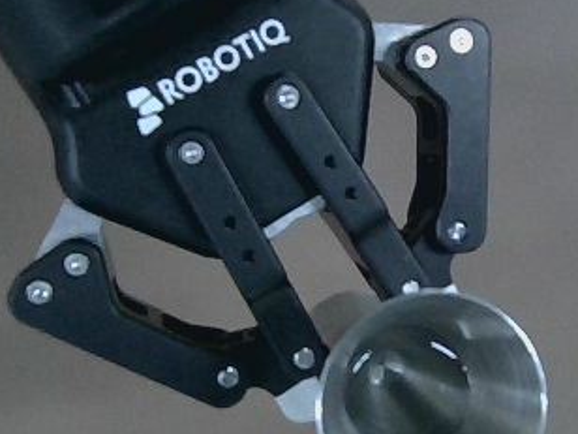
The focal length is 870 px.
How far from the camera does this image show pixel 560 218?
1.508 ft

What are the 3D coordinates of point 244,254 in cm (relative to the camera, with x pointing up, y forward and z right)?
(-0.9, 22.0, -1.1)

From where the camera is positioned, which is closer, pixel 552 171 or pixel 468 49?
pixel 468 49

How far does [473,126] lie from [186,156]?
0.075 m

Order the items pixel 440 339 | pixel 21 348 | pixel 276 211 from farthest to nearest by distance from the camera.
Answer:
pixel 21 348
pixel 276 211
pixel 440 339

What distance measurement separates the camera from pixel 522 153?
18.74 inches

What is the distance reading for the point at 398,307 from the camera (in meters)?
0.184

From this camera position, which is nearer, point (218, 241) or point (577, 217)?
point (218, 241)

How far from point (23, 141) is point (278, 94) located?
30.9 cm

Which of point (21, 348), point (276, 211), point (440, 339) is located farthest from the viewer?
point (21, 348)

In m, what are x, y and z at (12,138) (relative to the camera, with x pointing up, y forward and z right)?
(0.042, 0.492, -0.147)

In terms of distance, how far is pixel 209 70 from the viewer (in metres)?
0.217

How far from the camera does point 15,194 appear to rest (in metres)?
0.479

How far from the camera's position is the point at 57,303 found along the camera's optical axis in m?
0.215

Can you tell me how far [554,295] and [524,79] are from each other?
131mm

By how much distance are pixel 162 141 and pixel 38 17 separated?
0.040 meters

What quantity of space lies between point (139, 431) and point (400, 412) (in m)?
0.246

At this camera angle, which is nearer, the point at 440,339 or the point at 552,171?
the point at 440,339

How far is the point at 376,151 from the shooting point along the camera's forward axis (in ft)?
1.575

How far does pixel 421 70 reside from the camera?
223mm

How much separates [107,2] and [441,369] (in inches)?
4.39

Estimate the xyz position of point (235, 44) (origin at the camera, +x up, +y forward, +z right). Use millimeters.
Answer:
(42, 217, -13)

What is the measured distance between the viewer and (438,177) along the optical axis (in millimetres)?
231
